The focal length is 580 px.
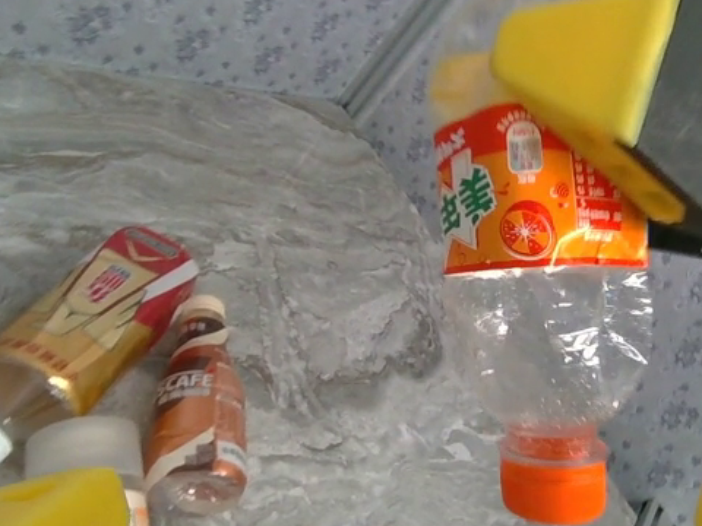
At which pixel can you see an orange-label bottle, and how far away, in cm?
(541, 278), 14.5 cm

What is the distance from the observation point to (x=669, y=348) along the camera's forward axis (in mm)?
692

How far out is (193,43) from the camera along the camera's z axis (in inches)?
26.28

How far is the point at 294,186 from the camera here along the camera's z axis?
67.7 centimetres

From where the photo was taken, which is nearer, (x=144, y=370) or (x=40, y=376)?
(x=40, y=376)

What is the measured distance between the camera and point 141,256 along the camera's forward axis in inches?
15.82

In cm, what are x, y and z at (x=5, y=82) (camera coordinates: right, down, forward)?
(-29.1, -15.2, 51.5)

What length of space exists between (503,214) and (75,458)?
27.1 cm

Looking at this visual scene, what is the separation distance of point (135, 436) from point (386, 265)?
401mm

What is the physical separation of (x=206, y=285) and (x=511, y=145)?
0.40 meters

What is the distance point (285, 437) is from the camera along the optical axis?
45.3 cm

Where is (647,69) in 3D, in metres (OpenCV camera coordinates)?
(0.064, -0.042, 0.120)

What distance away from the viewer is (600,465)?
15.2cm

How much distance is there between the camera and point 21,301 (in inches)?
15.75

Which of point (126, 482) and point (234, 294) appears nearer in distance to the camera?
point (126, 482)

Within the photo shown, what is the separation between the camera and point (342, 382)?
0.53 m

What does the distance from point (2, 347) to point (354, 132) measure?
24.34 inches

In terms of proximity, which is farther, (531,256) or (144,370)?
(144,370)
